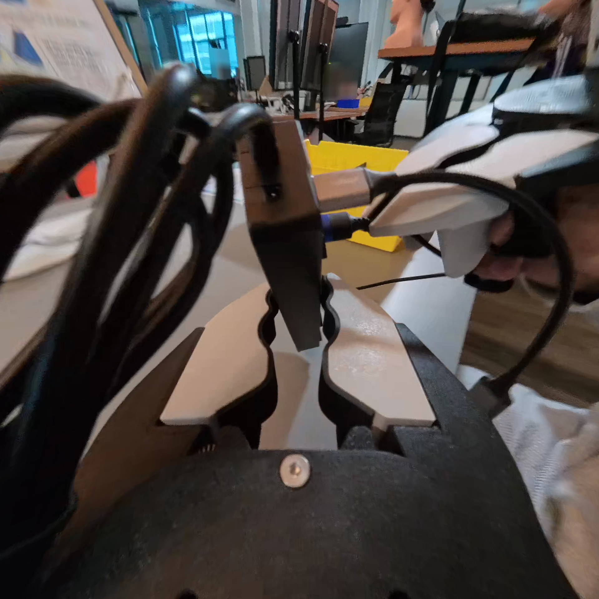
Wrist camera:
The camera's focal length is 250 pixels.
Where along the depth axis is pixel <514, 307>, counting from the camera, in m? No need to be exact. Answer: 1.40 m
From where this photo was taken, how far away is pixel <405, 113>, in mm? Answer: 4353 mm
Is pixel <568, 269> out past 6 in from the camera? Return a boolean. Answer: false
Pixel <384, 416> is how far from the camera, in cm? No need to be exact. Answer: 6 cm
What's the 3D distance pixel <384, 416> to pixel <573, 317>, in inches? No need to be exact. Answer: 76 in
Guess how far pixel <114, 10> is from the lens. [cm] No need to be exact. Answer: 458 cm
